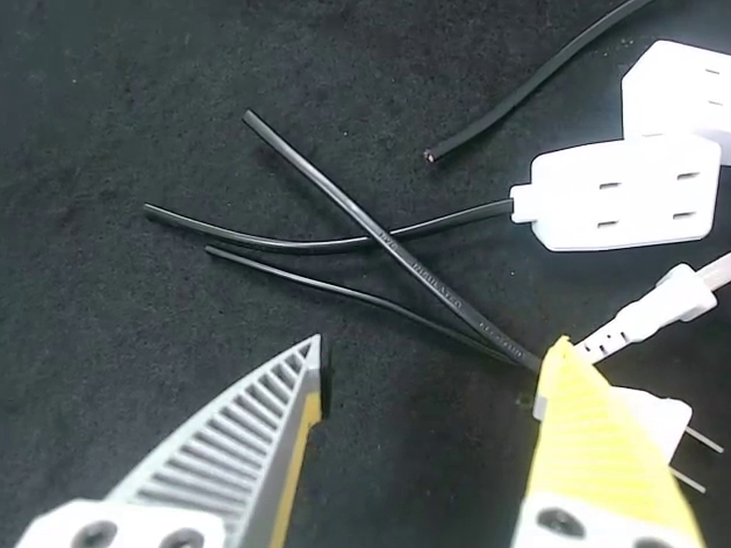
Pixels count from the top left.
<question>What distance is the loose plug at (x=663, y=301) from the camera at in cm?</question>
<answer>About 15.3 cm</answer>
<question>camera to the outlet socket at (x=615, y=194) distance pls
Give it in cm.</question>
<answer>About 15.7 cm</answer>
<question>Camera-to-spot at (x=350, y=132) range in cm?</question>
<answer>About 19.1 cm</answer>
<question>Camera distance of the spot at (x=86, y=77) in cm?</question>
<answer>About 20.2 cm</answer>
<question>The spot at (x=441, y=22) — depth in cm?</question>
<answer>About 20.2 cm</answer>
<question>farther from camera: the spot at (x=214, y=208) than the spot at (x=342, y=503)? Reply YES or NO.</question>
<answer>YES</answer>
<question>From this vantage point, how far off is the spot at (x=384, y=424) in cm?</question>
<answer>About 16.4 cm</answer>
<question>If I'm looking through this camera, how far away is the spot at (x=521, y=467) in cm?</question>
<answer>About 16.0 cm</answer>
